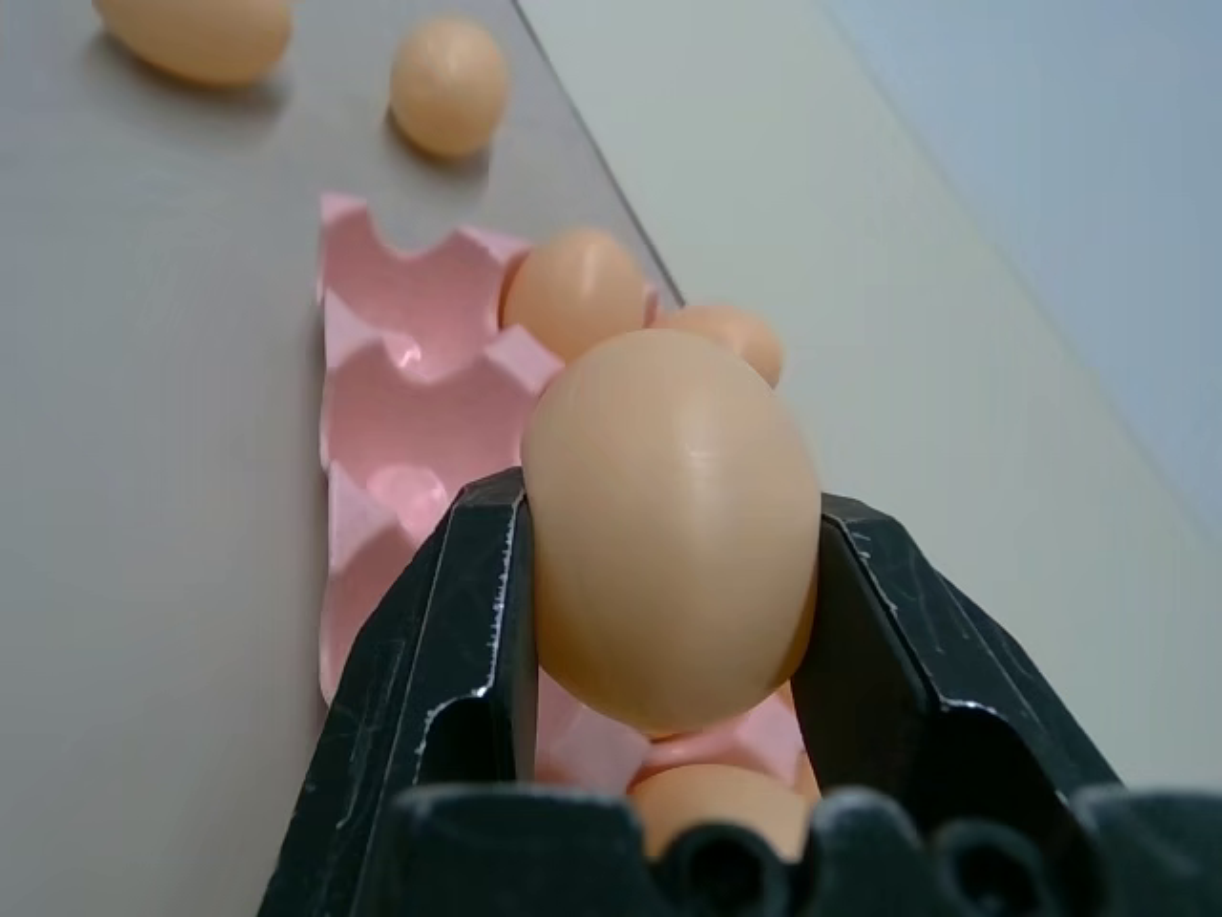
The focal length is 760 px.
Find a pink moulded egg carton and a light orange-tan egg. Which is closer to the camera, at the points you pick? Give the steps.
Pink moulded egg carton: at (430, 390), depth ≈ 18.3 cm
Light orange-tan egg: at (579, 287), depth ≈ 20.6 cm
Comparison: 18.3 < 20.6
Closer: pink moulded egg carton
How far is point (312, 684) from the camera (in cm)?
15.6
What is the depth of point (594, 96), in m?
0.359
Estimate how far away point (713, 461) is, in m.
0.079
